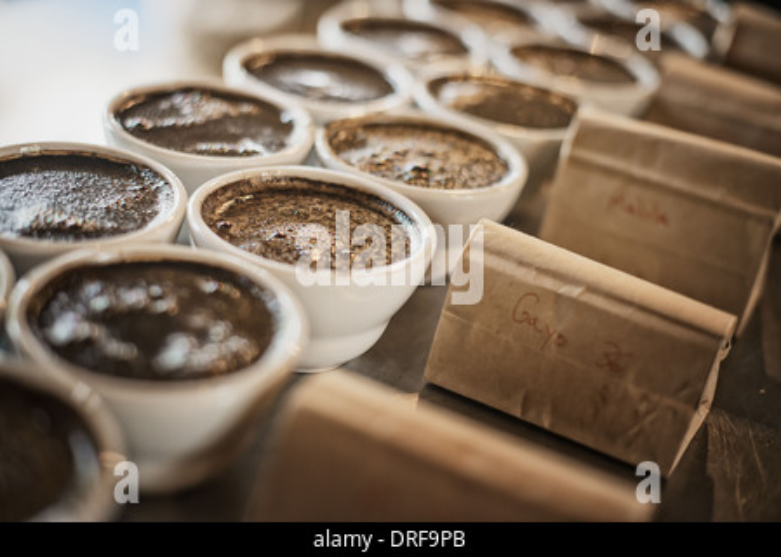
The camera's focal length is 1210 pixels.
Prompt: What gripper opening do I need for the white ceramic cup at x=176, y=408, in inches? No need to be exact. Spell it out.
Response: three inches

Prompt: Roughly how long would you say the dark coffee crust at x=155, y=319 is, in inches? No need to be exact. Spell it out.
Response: three inches

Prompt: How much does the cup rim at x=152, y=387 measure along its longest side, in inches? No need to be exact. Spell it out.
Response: four inches

